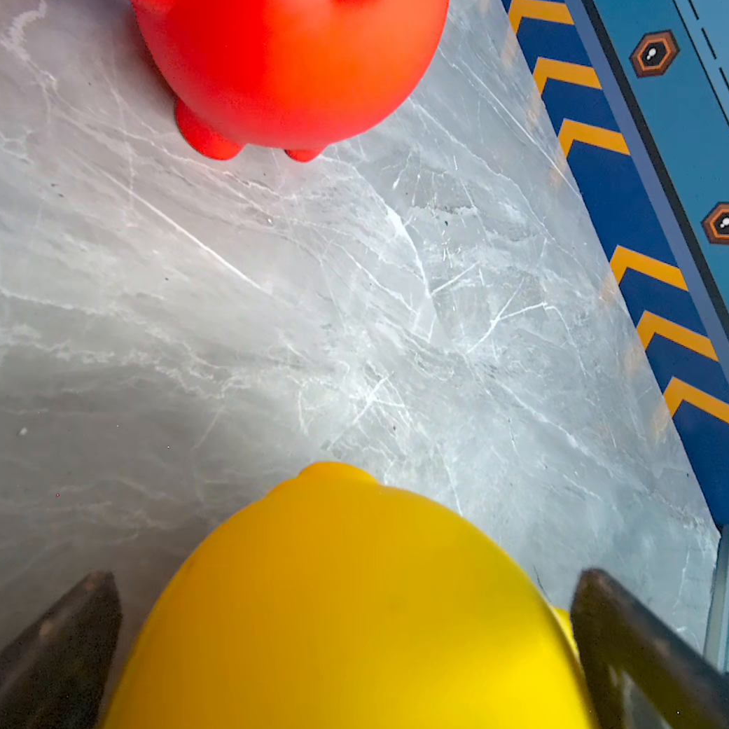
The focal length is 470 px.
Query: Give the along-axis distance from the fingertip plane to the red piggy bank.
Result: 84 millimeters
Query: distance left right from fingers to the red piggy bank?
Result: 15 millimeters to the left
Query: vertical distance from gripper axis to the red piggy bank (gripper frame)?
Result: 102 millimeters up
